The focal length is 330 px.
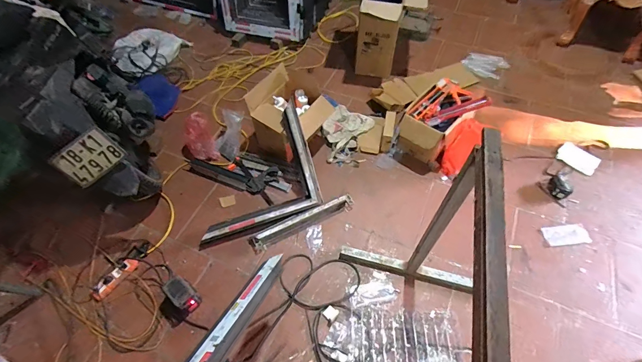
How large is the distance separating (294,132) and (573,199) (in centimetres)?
136.2

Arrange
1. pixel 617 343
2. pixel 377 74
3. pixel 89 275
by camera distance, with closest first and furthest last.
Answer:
pixel 617 343
pixel 89 275
pixel 377 74

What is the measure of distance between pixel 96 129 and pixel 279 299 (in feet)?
3.022

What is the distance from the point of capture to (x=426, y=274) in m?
1.387

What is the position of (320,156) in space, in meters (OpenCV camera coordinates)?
(-0.002, -0.129, 1.786)

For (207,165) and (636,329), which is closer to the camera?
(636,329)

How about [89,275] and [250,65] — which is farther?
[250,65]

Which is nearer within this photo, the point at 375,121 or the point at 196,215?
the point at 196,215

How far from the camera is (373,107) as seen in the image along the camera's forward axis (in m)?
2.102

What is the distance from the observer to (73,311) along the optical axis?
1287 mm

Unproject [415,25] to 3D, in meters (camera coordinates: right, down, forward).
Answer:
(0.634, -1.038, 2.223)

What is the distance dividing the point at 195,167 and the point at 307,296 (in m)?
0.920

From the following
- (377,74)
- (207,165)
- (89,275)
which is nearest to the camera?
(89,275)

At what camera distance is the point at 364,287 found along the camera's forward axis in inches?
54.92

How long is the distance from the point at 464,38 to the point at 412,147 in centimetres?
115.6

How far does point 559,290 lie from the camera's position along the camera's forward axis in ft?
4.537

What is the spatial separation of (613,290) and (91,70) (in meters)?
2.403

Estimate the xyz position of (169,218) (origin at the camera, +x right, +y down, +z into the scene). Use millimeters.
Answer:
(-718, 175, 1571)

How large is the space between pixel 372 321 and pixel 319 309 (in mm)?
216

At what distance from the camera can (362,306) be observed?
1.335 m

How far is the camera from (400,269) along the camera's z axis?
1397 millimetres

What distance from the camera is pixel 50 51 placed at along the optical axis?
1.188 meters

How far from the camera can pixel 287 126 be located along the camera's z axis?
1.572m
